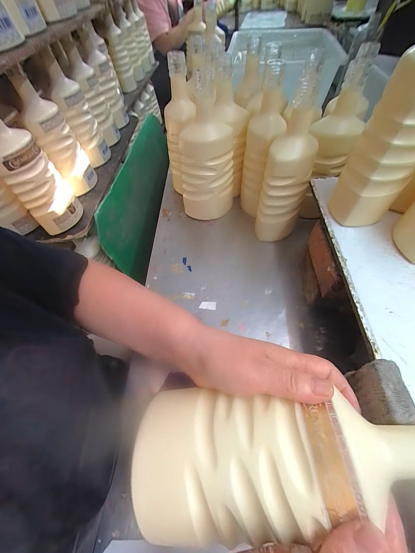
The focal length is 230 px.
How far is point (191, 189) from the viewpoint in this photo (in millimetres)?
472

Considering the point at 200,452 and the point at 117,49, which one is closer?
the point at 200,452

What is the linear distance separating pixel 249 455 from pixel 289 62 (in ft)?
2.454

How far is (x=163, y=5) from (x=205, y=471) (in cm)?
112.9

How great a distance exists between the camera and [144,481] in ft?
0.610

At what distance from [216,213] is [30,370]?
16.61 inches

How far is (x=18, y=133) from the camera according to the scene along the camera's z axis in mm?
392

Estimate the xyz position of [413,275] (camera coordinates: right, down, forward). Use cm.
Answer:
(24.4, -0.1, 27.8)

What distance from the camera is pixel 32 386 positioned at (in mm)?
200

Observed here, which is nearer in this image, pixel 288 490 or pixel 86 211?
pixel 288 490

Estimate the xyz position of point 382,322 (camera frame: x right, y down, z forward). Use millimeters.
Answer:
(183, 48, 246)

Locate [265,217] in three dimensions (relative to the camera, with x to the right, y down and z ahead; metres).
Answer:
(0.108, -0.111, 0.442)

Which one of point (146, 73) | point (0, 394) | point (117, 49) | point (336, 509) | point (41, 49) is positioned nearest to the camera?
point (336, 509)

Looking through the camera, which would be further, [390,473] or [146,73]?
[146,73]

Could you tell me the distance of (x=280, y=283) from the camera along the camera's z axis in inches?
16.78

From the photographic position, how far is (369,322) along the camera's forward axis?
0.805 ft

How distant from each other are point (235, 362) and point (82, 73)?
719mm

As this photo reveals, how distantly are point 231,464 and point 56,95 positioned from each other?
0.703 meters

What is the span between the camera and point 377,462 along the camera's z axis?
0.160 m

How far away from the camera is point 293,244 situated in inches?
18.78

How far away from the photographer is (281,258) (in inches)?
18.17

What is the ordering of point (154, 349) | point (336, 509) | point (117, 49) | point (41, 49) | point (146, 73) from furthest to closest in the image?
point (146, 73), point (117, 49), point (41, 49), point (154, 349), point (336, 509)

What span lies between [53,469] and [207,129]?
1.494ft
